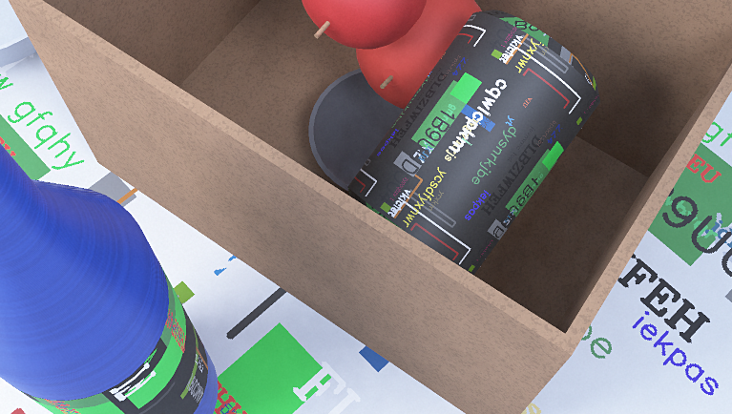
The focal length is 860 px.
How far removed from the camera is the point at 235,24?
0.593m

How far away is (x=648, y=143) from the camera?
525 mm

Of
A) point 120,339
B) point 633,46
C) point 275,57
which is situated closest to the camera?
point 120,339

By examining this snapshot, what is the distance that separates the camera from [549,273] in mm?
522

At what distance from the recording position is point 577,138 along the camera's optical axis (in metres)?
0.563

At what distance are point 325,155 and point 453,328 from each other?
18.6cm

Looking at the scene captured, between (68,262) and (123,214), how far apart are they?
1.80 inches

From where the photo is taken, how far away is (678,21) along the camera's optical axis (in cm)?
43.5

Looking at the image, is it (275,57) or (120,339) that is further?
(275,57)

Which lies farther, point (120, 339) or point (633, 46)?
point (633, 46)

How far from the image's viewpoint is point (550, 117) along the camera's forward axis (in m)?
0.408

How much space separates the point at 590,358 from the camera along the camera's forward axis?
50.4 cm

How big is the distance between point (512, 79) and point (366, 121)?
17.2 cm

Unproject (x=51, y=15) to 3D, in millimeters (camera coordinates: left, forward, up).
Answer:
(143, 392, 87)

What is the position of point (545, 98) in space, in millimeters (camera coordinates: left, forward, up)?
(-84, 404, 51)

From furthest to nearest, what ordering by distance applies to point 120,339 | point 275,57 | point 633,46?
point 275,57, point 633,46, point 120,339

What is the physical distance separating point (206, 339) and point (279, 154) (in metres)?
0.181

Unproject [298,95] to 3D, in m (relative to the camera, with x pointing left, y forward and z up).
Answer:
(0.045, 0.573, 0.074)

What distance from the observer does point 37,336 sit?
29.2cm

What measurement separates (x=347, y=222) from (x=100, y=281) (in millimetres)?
108

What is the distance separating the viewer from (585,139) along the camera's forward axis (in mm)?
561

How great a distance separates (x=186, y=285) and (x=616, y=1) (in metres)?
0.292
